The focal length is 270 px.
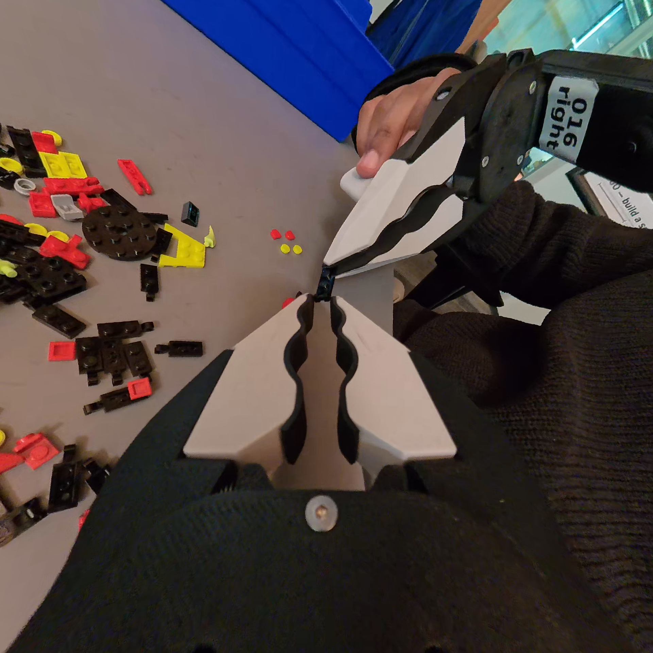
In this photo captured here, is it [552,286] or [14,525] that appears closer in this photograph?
[14,525]

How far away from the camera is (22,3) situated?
0.171 metres

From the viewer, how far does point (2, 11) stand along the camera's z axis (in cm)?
16.1

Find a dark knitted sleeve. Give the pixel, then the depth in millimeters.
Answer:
[565, 254], 328 millimeters

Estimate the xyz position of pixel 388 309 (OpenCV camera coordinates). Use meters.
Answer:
(0.067, -0.018, 0.297)

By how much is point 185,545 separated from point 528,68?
0.239m

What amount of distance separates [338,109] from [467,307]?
2.388m

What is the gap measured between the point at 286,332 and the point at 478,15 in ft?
9.372

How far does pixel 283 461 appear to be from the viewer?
7.2 centimetres

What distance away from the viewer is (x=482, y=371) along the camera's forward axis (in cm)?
22.3

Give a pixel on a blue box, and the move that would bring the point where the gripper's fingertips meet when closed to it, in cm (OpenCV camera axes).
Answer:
(282, 46), offset (-4.7, -28.4, 13.9)

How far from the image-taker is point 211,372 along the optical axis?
86mm

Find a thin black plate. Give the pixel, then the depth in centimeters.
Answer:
(325, 284), 15.6 centimeters

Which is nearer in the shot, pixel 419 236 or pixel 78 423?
pixel 78 423

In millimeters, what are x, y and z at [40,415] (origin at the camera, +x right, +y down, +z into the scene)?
(-111, 35, 107)

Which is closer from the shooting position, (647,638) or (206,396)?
(206,396)

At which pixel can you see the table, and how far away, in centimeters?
(212,106), 24.7 centimeters

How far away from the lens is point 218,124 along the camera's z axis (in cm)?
24.3

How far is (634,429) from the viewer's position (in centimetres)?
17.5

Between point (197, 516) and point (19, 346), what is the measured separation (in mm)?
121

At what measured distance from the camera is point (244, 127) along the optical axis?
0.265 meters
